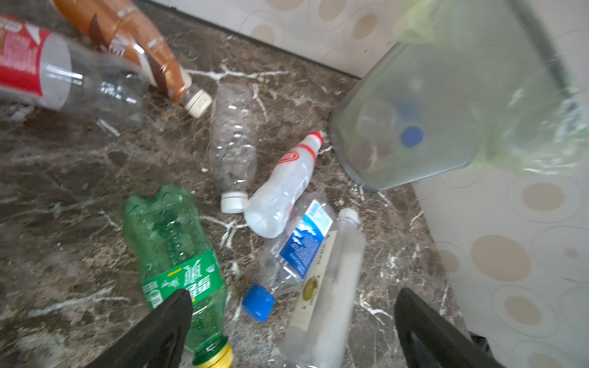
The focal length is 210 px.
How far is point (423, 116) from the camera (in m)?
0.294
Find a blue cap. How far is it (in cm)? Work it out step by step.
Pixel: (258, 300)
Edge pixels: (246, 295), (270, 311)
Span in pixels = √((270 − 246)² + (311 − 295)²) = 29 px
Real span ≈ 2.9 cm
Distance = focal length × real span ÷ span in pixels = 210 × 2.9 ÷ 29 = 21.0 cm
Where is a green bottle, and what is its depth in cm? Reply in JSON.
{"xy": [164, 234], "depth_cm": 17.6}
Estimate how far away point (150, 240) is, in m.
0.172
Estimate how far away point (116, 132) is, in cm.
22.4
